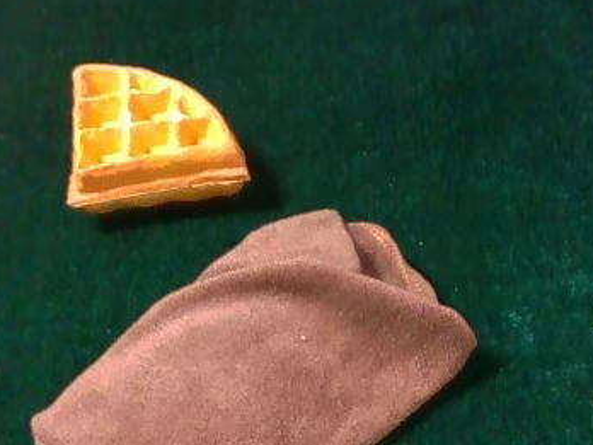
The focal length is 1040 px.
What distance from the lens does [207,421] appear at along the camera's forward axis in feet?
1.304

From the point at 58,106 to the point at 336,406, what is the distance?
258mm

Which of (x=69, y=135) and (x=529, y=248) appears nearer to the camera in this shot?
(x=529, y=248)

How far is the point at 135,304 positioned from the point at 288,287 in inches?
3.73

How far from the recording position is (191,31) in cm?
61.1

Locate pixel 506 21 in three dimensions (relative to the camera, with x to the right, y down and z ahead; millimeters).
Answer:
(121, -116, 593)

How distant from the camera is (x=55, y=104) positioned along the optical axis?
57.8 centimetres

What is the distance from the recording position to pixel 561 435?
41.4cm

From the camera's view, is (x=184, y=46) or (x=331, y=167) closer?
(x=331, y=167)

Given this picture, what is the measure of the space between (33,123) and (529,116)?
263 mm

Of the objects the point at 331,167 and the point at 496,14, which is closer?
the point at 331,167

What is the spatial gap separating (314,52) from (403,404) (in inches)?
9.57

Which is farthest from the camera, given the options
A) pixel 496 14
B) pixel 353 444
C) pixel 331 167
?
pixel 496 14

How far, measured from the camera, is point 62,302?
0.485 metres

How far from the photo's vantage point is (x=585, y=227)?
19.13 inches

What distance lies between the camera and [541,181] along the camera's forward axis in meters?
0.507

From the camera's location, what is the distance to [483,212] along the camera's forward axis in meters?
0.498

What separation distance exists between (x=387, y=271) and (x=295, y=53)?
18.7 cm

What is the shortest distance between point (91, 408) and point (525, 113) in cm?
27.3

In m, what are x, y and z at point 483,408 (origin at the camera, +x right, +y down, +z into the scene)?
(0.077, 0.077, 0.426)

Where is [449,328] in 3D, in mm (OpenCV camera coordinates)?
(62, 43, 421)

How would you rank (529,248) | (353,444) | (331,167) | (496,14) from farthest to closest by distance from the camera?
(496,14), (331,167), (529,248), (353,444)

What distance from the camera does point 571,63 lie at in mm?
564
